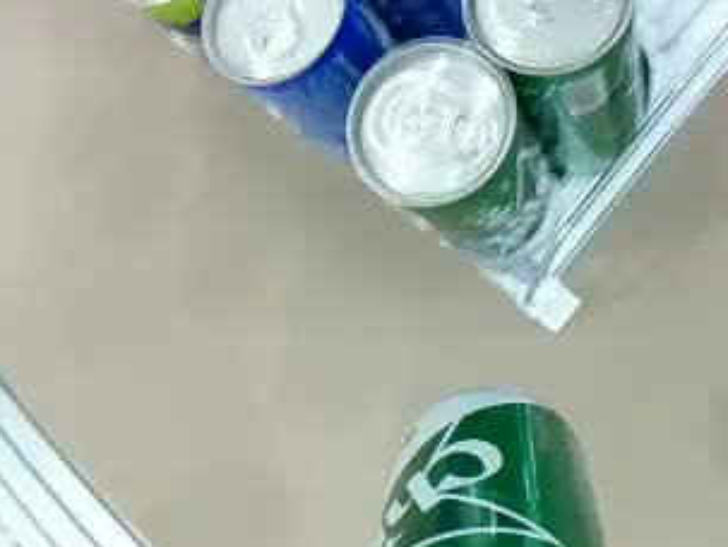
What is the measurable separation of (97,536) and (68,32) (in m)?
0.352

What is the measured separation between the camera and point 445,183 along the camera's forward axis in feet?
0.848

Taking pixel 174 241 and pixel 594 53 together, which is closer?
pixel 594 53

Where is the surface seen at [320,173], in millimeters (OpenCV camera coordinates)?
(-22, -50, 429)

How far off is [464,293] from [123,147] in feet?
0.697

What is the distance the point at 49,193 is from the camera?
1.600ft

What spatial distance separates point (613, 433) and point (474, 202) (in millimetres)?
152

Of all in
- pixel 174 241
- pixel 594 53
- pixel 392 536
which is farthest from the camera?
pixel 174 241

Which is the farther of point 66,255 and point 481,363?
point 66,255

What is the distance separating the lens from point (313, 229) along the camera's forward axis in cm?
42.6

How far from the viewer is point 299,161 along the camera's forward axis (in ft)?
1.424

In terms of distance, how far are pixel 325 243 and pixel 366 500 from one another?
0.125m

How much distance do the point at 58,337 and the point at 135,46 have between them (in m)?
0.169

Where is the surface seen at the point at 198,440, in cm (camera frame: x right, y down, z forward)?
(-8.6, 8.3, 43.3)

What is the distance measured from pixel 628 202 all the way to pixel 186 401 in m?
0.239

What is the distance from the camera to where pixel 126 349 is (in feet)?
1.493

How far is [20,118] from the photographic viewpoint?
1.655 ft

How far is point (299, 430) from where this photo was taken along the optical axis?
1.362ft

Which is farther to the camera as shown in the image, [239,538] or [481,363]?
[239,538]

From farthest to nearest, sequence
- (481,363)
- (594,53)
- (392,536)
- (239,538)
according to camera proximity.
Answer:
1. (239,538)
2. (481,363)
3. (594,53)
4. (392,536)

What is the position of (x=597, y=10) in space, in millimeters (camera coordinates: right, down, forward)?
(68, -82, 250)

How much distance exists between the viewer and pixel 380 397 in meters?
0.403

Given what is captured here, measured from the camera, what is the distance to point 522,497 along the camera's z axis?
0.148m
